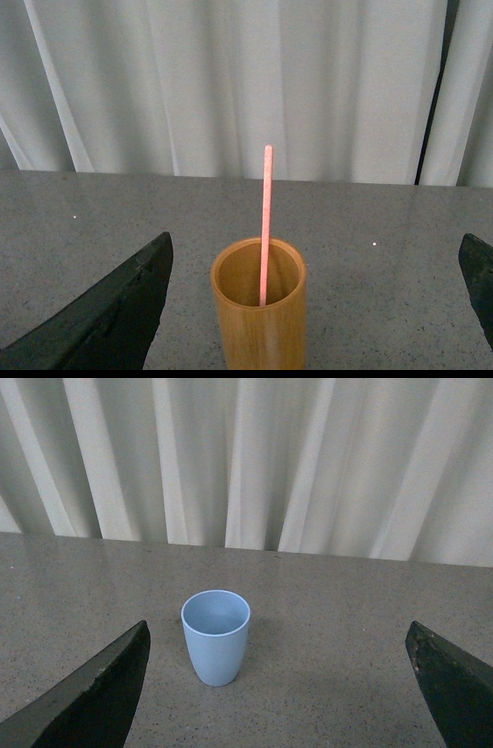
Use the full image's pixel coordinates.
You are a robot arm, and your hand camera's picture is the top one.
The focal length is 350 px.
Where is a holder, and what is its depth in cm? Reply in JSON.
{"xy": [260, 317], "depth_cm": 26.2}
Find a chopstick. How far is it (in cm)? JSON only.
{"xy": [265, 221], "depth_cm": 31.4}
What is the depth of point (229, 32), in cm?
55.9
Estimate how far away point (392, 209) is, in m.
0.577
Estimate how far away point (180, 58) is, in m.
0.551
